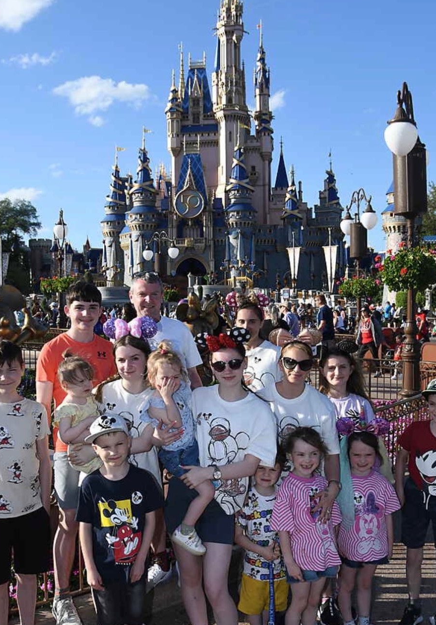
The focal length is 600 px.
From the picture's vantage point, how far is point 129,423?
11.4 ft

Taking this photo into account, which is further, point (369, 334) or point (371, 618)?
point (369, 334)

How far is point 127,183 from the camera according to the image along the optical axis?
80126mm

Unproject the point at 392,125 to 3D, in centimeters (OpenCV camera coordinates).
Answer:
(209, -224, 726)

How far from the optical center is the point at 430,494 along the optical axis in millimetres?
3800

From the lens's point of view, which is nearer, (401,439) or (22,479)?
(22,479)

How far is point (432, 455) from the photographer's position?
149 inches

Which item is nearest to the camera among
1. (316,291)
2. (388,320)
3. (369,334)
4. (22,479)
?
(22,479)

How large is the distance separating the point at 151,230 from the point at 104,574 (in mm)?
64910

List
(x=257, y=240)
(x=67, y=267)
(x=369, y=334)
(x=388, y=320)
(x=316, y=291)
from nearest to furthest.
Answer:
(x=369, y=334)
(x=388, y=320)
(x=67, y=267)
(x=316, y=291)
(x=257, y=240)

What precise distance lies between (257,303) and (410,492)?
2.16 meters

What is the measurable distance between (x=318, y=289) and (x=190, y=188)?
18.5 meters

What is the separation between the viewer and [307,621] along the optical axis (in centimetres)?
344

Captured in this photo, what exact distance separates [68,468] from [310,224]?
71.1m

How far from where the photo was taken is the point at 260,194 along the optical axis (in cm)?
7312

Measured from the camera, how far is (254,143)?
242ft

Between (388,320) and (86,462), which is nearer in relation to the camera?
(86,462)

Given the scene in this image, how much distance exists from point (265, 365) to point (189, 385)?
0.91 m

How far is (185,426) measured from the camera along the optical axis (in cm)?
347

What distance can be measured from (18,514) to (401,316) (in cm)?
2209

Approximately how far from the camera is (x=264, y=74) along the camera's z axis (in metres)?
76.6

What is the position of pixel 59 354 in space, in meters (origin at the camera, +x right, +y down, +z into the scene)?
(-1.01, 0.27, 3.80)

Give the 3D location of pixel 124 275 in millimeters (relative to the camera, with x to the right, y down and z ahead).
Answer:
(-11155, -4368, 71322)
